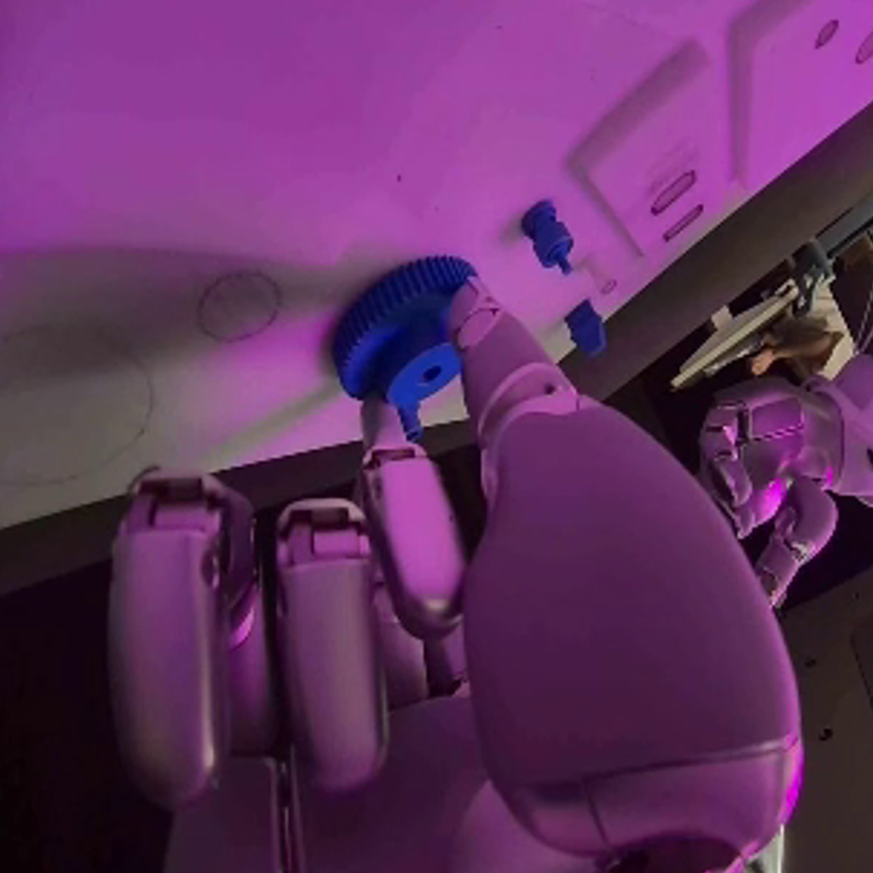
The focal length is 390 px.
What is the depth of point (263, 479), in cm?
19.2
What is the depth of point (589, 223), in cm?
15.1
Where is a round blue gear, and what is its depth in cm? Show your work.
Location: (396, 344)
Endpoints: (365, 397), (456, 257)
Size in the image = √((456 − 365)² + (397 − 257)²) = 167 px
Physical size ≈ 5.5 cm
Depth = focal length × physical size / size in the image = 390 × 5.5 / 167 = 12.8 cm
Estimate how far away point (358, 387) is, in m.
0.14
